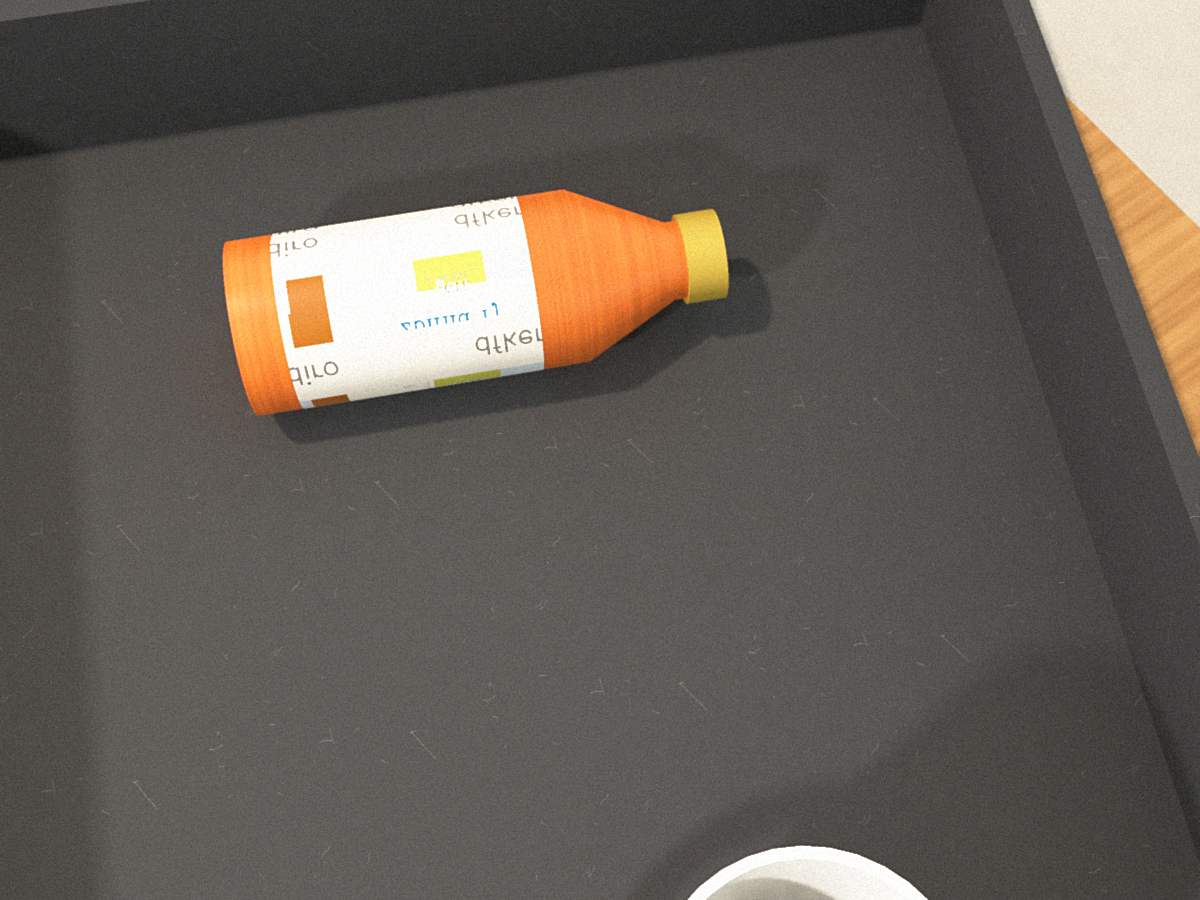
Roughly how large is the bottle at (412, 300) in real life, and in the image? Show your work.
Actual span ~ 16.0 cm
Endpoints: (231, 330), (725, 251)
Span in pixels = sqrt((725 - 231)**2 + (330 - 251)**2) = 500 px
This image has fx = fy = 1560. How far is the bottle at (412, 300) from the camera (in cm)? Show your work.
Distance from the camera = focal length * actual span / span in pixels = 1560 * 16.0 / 500 = 49.9 cm
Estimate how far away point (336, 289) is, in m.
0.486
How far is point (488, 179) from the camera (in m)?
0.570
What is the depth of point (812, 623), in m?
0.503
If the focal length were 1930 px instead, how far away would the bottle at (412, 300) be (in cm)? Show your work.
Distance from the camera = focal length * actual span / span in pixels = 1930 * 16.0 / 500 = 61.8 cm
